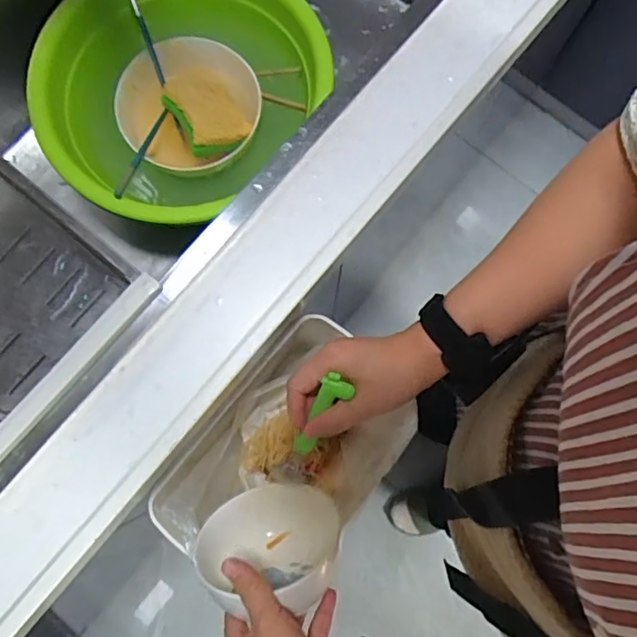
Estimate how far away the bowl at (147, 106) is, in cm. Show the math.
Edge pixels: (113, 106), (262, 106)
Real size ≈ 17.0 cm
Apparent size = 262 - 113 = 149 px
Focal length ≈ 530 px
Distance from the camera = focal length * real size / apparent size = 530 * 17.0 / 149 = 60.5 cm
